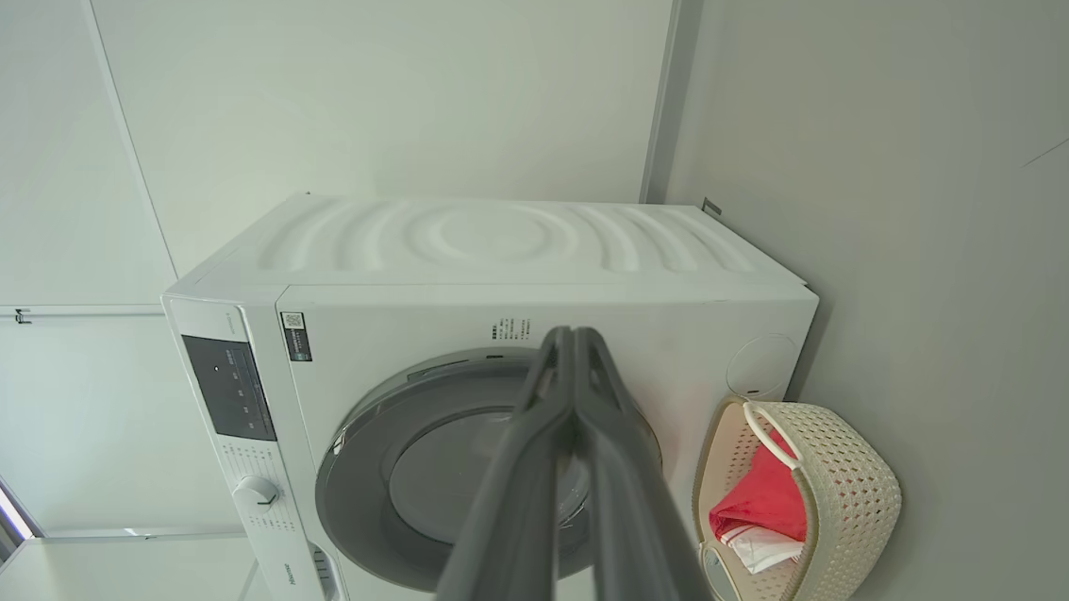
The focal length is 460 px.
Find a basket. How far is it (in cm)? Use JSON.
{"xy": [844, 476], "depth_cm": 47.6}
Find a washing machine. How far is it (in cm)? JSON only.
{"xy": [366, 316], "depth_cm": 52.0}
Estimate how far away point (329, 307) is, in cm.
50.9
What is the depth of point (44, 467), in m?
1.193
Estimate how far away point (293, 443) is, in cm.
58.3
